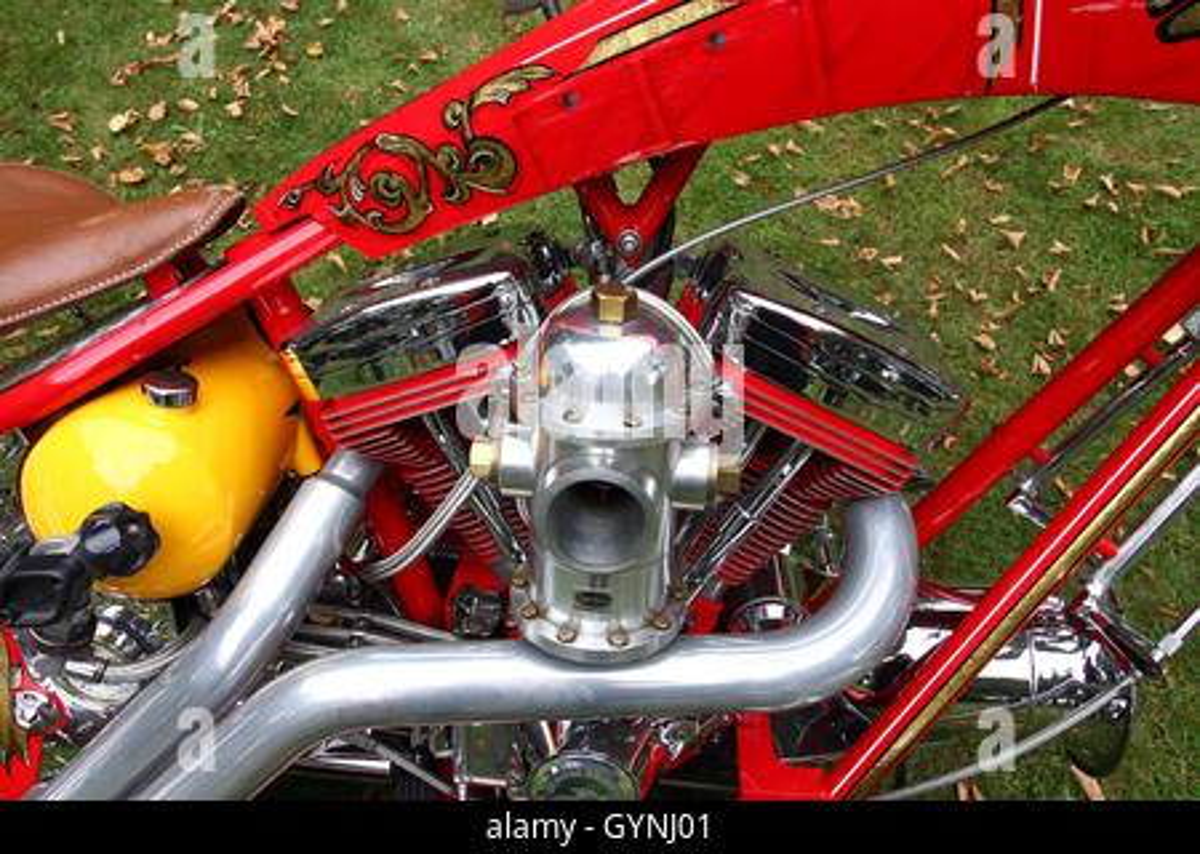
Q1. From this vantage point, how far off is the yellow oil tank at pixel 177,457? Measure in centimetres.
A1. 121.6cm, roughly.

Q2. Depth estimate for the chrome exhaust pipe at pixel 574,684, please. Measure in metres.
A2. I'd say 1.170m.

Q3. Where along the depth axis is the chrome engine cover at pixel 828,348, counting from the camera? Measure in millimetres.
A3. Close to 1160mm.

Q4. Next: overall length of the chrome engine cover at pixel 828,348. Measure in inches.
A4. That's around 7.3in.

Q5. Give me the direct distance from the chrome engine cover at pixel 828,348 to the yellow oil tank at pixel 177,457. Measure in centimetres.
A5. Estimated: 43.4cm.

